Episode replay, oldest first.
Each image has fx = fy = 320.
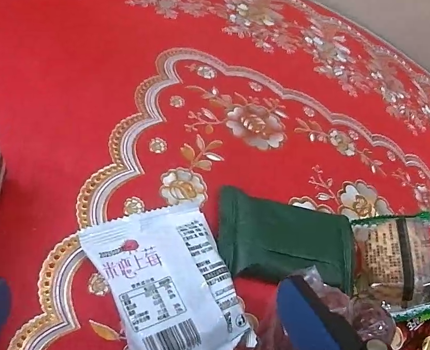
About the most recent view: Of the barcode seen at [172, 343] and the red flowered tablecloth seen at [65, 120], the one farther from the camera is the red flowered tablecloth.
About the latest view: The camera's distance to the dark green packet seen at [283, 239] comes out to 17.0 cm.
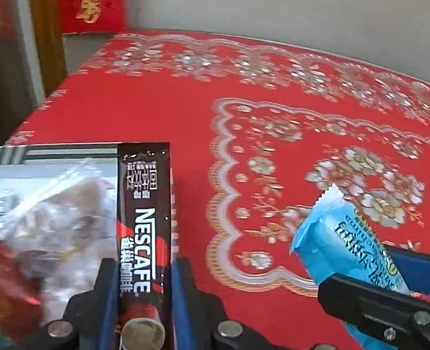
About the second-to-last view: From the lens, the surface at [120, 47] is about 23.8 cm away.
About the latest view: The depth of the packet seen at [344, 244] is 12.4 cm.
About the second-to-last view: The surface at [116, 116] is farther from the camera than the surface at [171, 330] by 7.7 cm.
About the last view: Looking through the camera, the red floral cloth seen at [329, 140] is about 38.1 cm away.
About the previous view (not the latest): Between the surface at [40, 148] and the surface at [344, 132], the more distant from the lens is the surface at [344, 132].
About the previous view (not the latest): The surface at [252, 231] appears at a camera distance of 16.7 cm.
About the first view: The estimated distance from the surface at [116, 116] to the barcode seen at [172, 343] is 14.1 cm.
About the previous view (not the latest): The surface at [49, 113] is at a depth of 17.9 cm.
